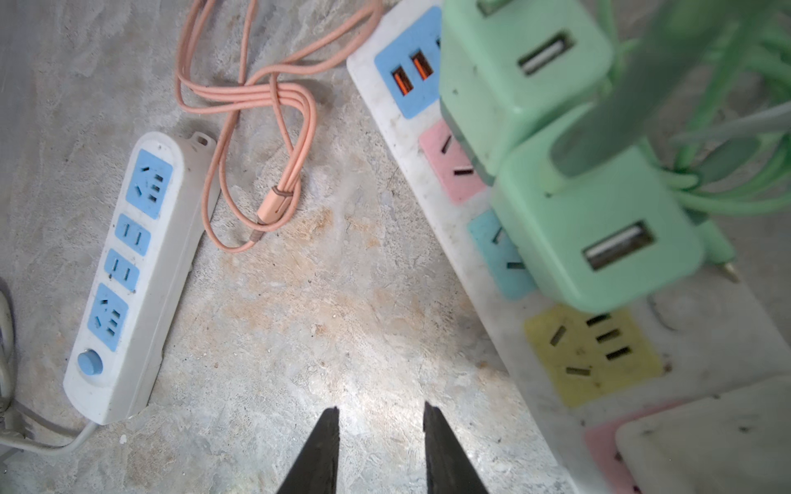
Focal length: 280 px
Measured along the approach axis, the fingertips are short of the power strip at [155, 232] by 10.5 cm.
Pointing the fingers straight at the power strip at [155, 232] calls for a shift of 14.0 cm left and 2.7 cm up.
